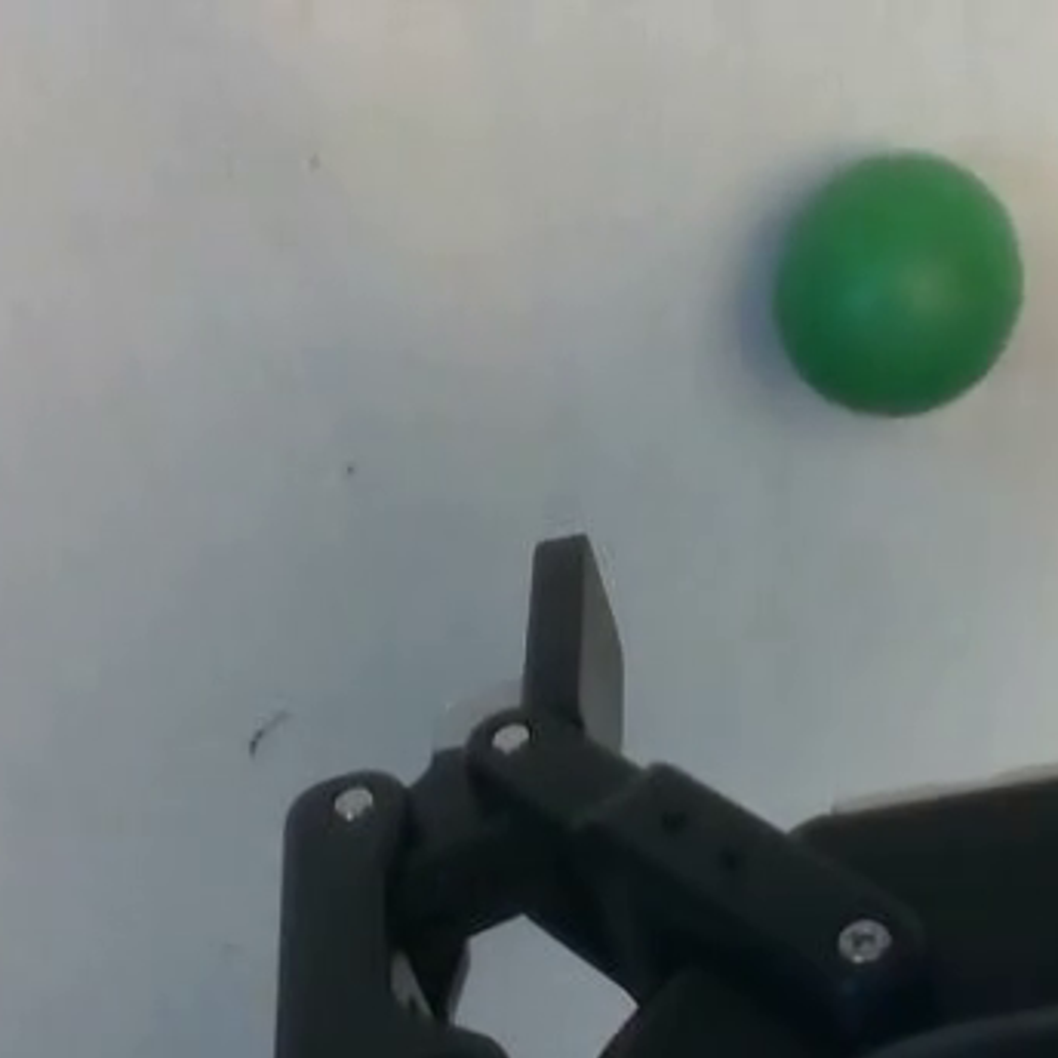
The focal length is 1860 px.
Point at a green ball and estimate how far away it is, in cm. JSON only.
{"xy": [899, 290], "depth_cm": 29.6}
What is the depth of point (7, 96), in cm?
32.0
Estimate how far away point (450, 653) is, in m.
0.39
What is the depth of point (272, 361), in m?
0.35
